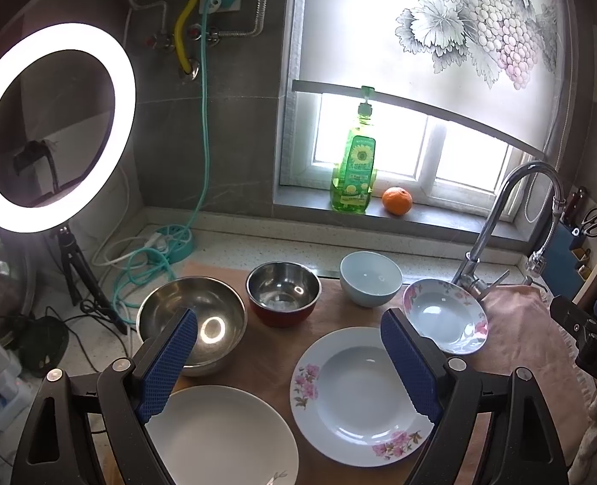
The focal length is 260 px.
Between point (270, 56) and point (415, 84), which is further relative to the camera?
point (415, 84)

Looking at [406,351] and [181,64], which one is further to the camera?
[181,64]

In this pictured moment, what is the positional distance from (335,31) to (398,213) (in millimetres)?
448

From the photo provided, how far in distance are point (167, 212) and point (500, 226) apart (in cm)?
97.6

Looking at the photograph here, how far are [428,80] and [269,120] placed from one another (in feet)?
1.23

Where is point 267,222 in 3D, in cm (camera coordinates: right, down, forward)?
(-7.3, -4.8, 60.9)

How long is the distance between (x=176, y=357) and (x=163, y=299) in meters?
0.28

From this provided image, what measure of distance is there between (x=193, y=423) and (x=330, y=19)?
2.404ft

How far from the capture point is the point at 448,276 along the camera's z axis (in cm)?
57.6

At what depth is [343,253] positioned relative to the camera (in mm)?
610

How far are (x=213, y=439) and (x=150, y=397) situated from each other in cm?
25.5

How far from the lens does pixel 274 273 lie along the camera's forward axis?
42.5cm

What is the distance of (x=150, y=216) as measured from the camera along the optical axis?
2.020 ft

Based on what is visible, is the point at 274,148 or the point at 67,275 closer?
the point at 67,275

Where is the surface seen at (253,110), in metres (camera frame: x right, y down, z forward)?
(-0.089, -0.264, 0.471)

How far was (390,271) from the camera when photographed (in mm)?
446

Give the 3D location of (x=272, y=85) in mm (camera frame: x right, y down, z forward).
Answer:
(-47, -303, 440)

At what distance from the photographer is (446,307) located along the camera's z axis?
43.6 centimetres

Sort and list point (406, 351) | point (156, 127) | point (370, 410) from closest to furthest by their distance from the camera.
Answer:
1. point (406, 351)
2. point (370, 410)
3. point (156, 127)

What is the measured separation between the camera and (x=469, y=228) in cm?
60.6

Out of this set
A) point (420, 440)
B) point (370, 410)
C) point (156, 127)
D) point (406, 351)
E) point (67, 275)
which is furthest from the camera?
point (156, 127)

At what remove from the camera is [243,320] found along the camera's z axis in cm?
31.2

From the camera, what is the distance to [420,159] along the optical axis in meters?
0.64
